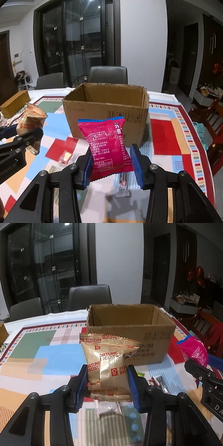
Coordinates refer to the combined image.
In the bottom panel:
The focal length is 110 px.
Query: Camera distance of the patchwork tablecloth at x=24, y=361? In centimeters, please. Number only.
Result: 33.0
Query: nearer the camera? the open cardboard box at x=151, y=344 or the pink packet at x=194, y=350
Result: pink packet
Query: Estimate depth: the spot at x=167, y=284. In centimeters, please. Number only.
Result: 232.3
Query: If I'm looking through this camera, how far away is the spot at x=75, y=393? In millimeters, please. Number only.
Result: 66
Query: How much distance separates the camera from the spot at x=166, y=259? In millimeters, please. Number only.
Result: 2094
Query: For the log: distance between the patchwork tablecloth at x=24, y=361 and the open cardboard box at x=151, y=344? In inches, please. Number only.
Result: 18.0
